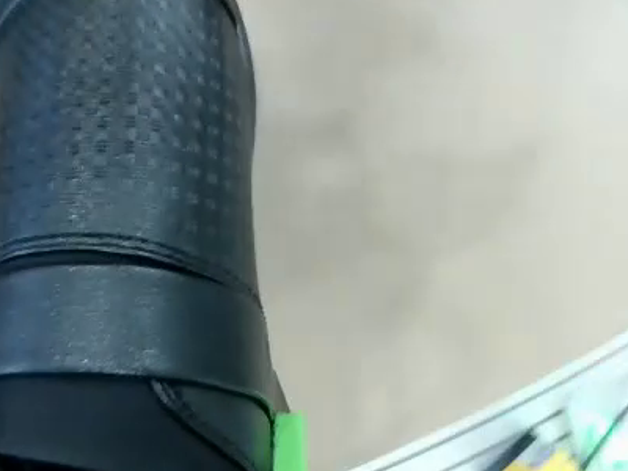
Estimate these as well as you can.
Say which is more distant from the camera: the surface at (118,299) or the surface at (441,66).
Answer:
The surface at (441,66).
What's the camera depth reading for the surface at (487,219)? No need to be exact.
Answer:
About 33 cm.
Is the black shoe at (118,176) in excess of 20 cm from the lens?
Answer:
No.
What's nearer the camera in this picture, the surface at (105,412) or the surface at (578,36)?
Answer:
The surface at (105,412).
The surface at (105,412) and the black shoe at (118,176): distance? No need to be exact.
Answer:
About 4 cm.
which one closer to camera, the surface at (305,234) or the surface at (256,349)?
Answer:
The surface at (256,349).
